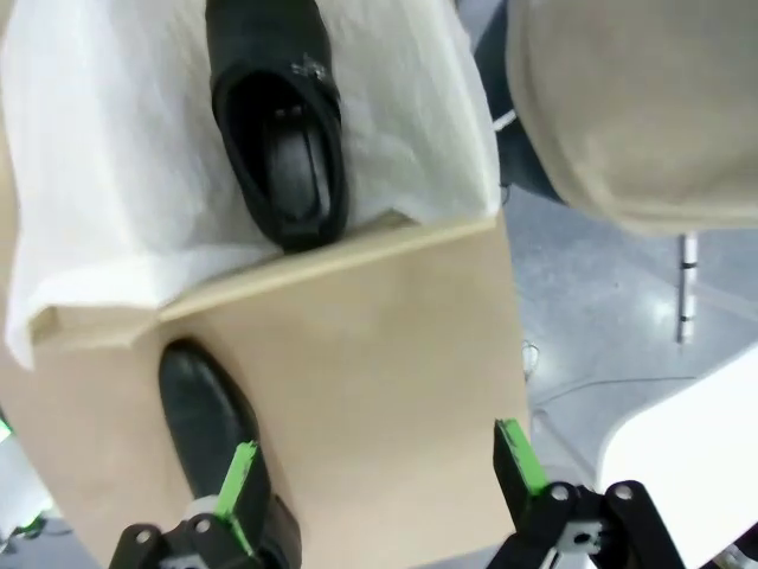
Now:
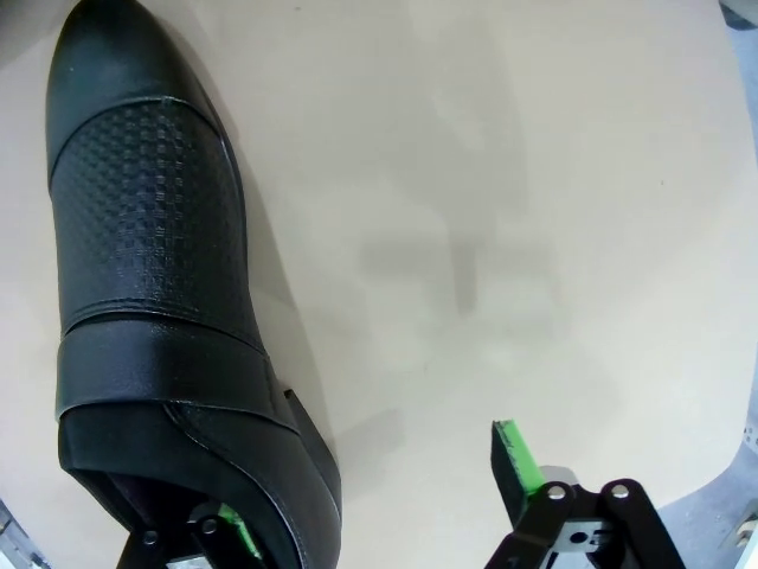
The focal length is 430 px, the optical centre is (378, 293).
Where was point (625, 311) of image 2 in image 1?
[432, 467]
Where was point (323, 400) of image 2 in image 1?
[293, 501]
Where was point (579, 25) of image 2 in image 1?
[411, 351]
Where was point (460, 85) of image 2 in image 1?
[349, 387]
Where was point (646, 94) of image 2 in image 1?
[445, 377]
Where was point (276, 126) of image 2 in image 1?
[269, 402]
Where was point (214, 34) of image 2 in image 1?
[236, 358]
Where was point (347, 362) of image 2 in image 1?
[303, 487]
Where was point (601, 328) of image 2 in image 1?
[419, 474]
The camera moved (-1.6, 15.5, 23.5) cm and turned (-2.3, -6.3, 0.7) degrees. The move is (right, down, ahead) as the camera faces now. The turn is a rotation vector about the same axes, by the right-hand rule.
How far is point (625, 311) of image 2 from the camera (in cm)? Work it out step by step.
In image 1: (432, 467)
Lens distortion: too large to triangulate
Depth ≈ 18.7 cm
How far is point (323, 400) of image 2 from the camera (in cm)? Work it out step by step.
In image 1: (293, 501)
Lens distortion: too large to triangulate
Depth ≈ 19.8 cm
